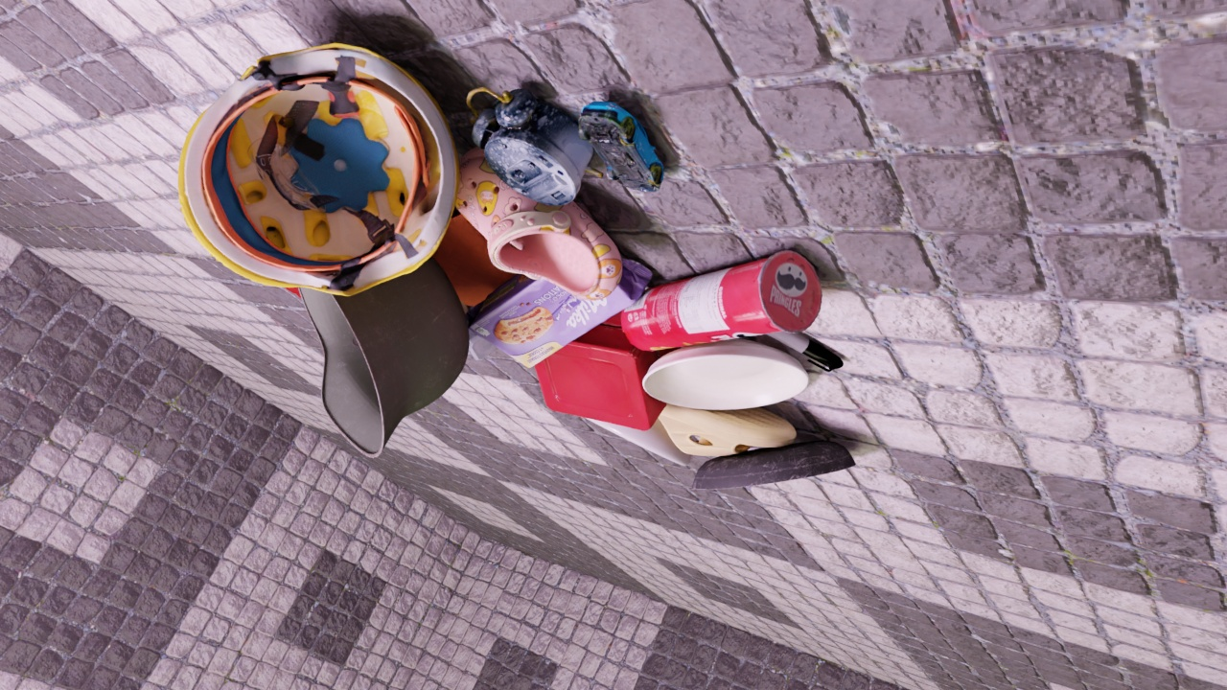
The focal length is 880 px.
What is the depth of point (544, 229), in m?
0.788
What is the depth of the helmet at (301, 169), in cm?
80.5
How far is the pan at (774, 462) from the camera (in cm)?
118.2
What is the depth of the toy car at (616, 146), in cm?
71.8
